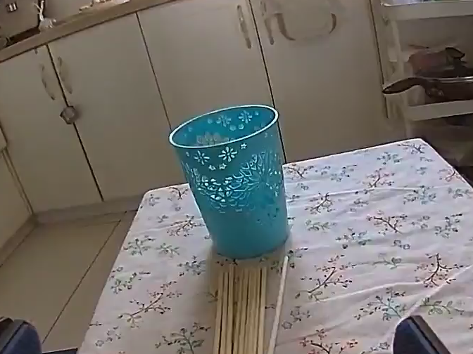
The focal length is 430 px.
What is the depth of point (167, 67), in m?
1.391
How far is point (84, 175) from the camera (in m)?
1.657
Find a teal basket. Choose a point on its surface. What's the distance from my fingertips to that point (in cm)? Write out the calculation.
Where the fingertips would meet: pixel (222, 322), depth ≈ 12.9 cm
Teal basket: pixel (230, 153), depth ≈ 45.0 cm
Forward = object depth - fingertip depth = 45.0 - 12.9 = 32.1 cm
Right of the fingertips ≈ 1.1 cm
Down from the fingertips ≈ -8.9 cm
Distance = sqrt(forward^2 + right^2 + down^2) = sqrt(32.1^2 + 1.1^2 + (-8.9)^2) = 33.3 cm
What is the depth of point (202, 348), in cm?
40.4
